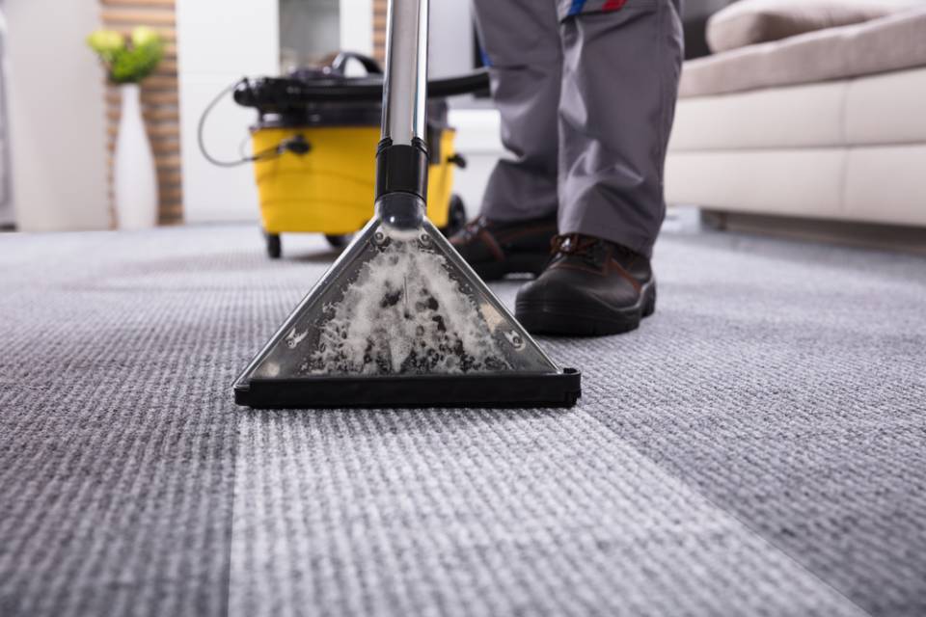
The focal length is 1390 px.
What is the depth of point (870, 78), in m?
2.35
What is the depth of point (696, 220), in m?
3.18
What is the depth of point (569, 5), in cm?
148.9
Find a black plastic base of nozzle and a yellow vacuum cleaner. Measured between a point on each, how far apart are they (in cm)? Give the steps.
Black plastic base of nozzle: at (414, 391), depth: about 118.6 cm
Yellow vacuum cleaner: at (337, 150), depth: about 224.3 cm
Gap in the image plane: about 36.2 cm
Depth gap = 224.3 - 118.6 = 105.7 cm
Distance = sqrt(gap in the image plane^2 + depth gap^2) = sqrt(36.2^2 + 105.7^2) = 111.7 cm
